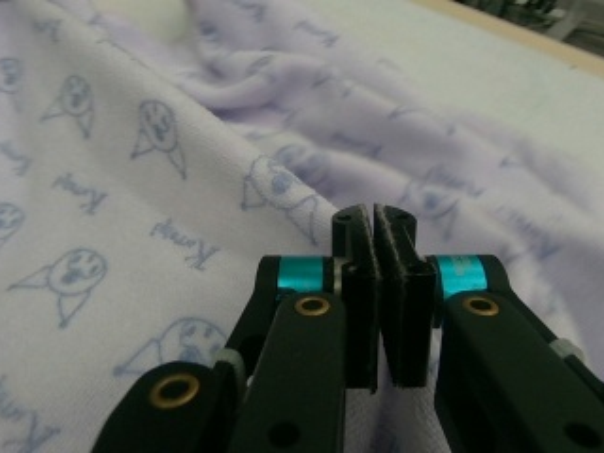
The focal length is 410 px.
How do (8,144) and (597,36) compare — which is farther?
(597,36)

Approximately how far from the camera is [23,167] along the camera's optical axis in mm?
175

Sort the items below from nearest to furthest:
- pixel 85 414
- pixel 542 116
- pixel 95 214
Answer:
1. pixel 85 414
2. pixel 95 214
3. pixel 542 116

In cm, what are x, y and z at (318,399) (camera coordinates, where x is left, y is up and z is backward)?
(-0.2, -2.2, -5.1)

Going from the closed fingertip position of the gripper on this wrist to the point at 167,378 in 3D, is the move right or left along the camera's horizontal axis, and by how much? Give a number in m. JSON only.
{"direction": "left", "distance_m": 0.035}

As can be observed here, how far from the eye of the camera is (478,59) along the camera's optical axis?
282 mm

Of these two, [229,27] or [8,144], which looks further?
[229,27]

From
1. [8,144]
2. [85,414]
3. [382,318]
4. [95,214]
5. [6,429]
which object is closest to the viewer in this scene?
[382,318]

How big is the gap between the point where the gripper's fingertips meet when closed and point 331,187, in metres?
0.059

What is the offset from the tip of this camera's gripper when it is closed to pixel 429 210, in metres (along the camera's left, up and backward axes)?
(-0.029, 0.012, -0.030)

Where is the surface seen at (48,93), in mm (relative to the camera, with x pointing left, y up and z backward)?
(109, 57, -183)

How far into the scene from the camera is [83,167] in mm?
170

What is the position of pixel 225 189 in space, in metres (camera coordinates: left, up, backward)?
(0.026, 0.013, -0.146)

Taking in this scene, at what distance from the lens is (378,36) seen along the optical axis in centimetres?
30.0

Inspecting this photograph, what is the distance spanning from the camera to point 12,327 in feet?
0.419

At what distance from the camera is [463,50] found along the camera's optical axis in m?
0.290

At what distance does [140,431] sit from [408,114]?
0.522ft

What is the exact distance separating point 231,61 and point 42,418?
0.186 meters

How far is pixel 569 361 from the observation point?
0.204 feet

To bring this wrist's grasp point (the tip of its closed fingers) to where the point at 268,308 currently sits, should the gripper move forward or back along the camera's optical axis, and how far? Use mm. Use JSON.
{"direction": "back", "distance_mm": 34}

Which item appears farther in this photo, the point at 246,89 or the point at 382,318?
the point at 246,89

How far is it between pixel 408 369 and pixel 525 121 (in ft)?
0.707

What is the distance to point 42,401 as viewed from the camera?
4.77 inches

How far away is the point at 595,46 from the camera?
1.559m

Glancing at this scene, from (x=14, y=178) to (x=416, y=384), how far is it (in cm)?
17.4

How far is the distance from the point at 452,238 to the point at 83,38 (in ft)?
0.555

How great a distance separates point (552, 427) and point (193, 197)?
13.1cm
